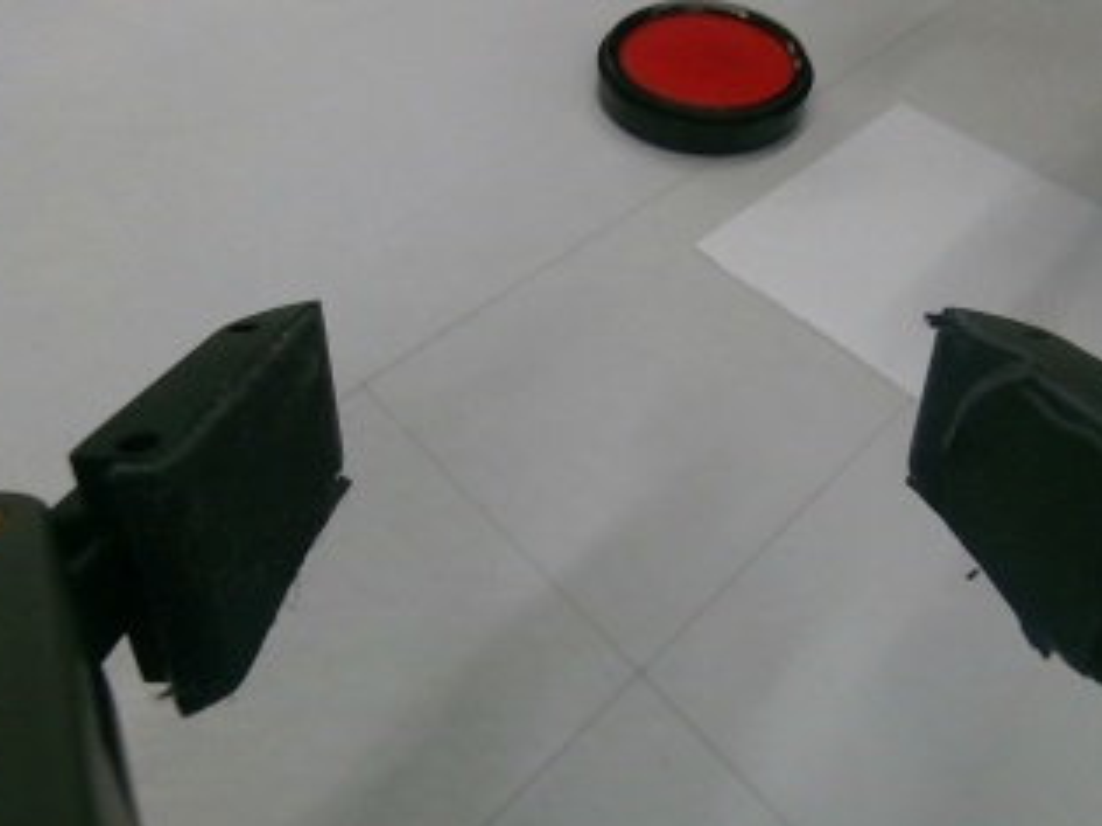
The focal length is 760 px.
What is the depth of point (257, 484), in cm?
7.8
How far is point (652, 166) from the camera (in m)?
0.231
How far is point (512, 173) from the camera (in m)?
0.228
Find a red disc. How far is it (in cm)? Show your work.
Pixel: (704, 61)
Opposite edges: (620, 59), (792, 59)
Apparent span = 792 - 620 = 172 px
Actual span ≈ 5.6 cm
Distance = focal length · actual span / apparent span = 760 · 5.6 / 172 = 24.7 cm
